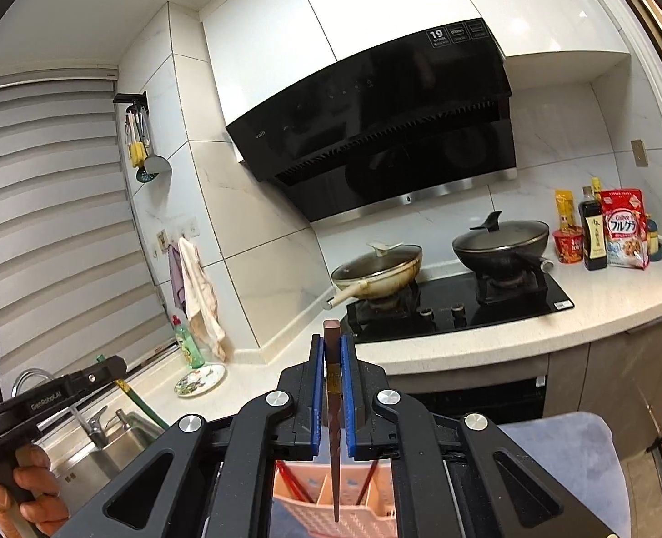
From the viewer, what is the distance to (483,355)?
1.811ft

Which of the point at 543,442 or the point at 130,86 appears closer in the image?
the point at 543,442

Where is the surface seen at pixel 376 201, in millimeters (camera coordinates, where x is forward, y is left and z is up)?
(1075, -178, 264)

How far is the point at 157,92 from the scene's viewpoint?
735 millimetres

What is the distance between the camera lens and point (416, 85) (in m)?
0.631

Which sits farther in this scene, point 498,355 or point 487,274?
point 487,274

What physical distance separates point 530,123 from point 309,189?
37.14 inches

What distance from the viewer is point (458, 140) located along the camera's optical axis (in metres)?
0.807

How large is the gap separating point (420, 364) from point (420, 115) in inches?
26.53

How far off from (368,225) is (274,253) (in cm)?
42.8

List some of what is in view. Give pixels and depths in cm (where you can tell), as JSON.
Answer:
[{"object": "brown chopstick", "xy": [333, 414]}, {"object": "stove", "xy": [459, 305], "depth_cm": 71.1}]

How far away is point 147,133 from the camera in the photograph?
77.0cm

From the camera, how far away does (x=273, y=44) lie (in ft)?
2.312

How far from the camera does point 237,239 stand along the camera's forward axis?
2.850 feet

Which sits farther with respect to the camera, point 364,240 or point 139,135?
point 364,240

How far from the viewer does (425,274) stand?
1.129 metres

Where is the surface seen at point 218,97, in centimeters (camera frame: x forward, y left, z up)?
(86.6, 42.8, 65.5)

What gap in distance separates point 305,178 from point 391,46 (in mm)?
590
